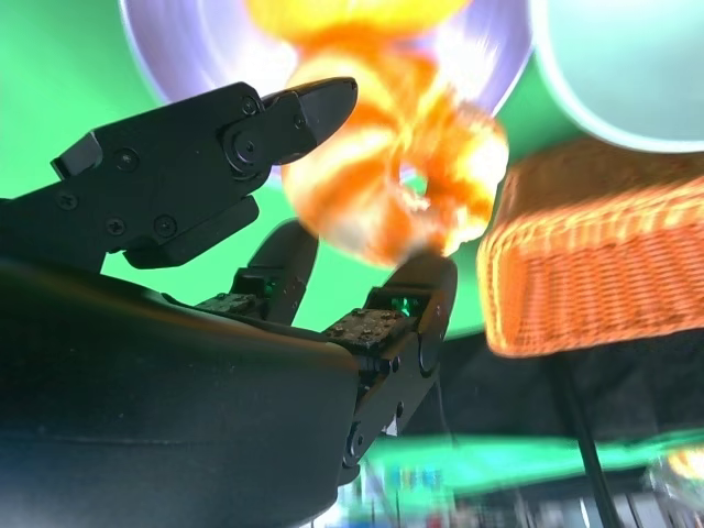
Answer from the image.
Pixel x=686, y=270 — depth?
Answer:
356 mm
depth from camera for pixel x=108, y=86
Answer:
238 mm
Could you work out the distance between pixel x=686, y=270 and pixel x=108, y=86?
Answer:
447 mm
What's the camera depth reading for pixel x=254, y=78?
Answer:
242 mm
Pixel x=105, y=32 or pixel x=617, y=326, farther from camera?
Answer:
pixel x=617, y=326
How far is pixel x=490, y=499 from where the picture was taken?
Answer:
1115 mm
